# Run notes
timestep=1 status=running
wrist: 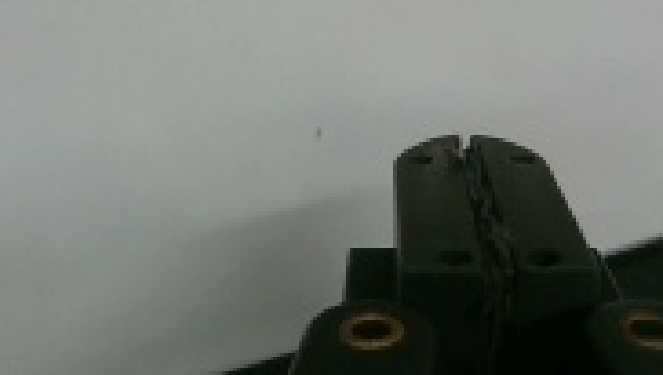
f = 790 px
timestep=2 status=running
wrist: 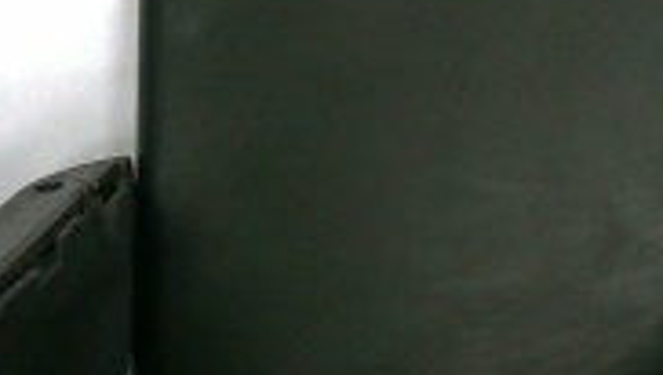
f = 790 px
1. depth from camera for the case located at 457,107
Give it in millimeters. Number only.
89
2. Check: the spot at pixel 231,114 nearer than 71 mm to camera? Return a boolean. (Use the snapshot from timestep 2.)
false
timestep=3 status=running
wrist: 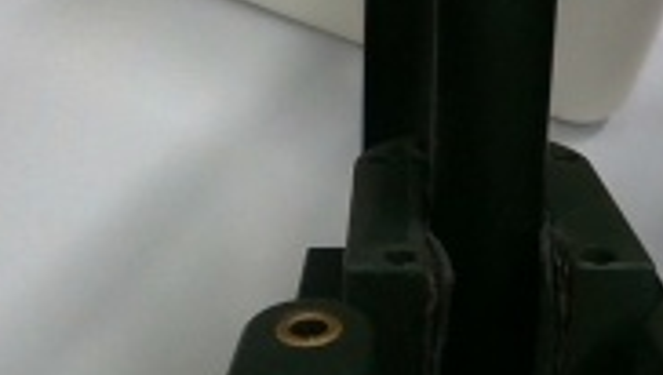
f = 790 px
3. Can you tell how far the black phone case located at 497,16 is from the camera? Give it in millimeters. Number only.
77
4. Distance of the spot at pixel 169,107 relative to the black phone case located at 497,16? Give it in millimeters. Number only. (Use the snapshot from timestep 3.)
244
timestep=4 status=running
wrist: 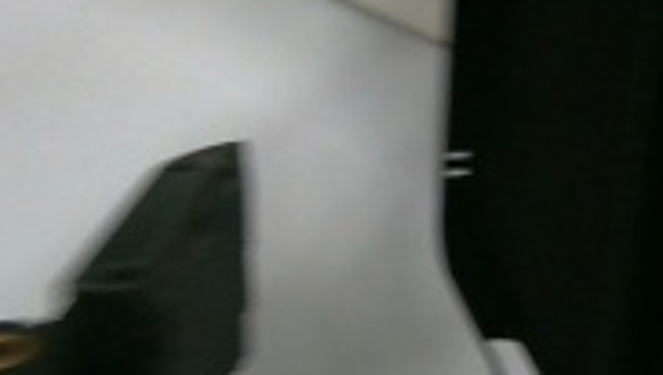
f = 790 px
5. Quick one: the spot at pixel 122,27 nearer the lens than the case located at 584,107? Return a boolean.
false
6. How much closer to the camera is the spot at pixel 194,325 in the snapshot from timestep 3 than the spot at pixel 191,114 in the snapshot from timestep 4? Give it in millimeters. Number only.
49
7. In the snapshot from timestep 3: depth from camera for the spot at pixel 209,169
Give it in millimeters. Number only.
286
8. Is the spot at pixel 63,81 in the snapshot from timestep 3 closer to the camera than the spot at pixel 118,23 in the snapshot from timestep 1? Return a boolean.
false
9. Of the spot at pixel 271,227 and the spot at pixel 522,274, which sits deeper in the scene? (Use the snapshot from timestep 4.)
spot at pixel 271,227
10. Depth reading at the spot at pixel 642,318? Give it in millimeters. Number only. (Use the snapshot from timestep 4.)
90
